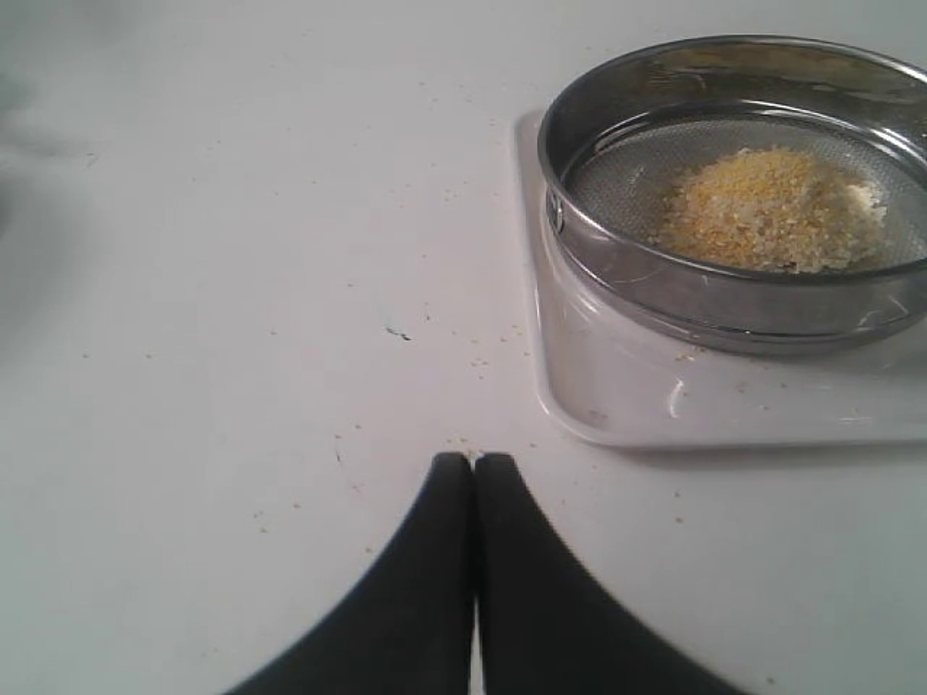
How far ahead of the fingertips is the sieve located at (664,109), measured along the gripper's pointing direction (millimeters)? Estimated 340 millimeters.
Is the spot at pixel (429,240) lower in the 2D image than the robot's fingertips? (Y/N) N.
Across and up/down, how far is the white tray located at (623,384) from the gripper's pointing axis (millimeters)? Go 66 millimeters right and 60 millimeters down.
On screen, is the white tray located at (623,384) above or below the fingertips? In the photo, the white tray located at (623,384) is above the fingertips.
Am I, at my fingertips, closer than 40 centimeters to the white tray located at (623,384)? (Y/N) Y
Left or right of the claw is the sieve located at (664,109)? The answer is right.
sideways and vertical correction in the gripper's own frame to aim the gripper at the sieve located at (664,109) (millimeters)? It's 119 millimeters right and 37 millimeters up.
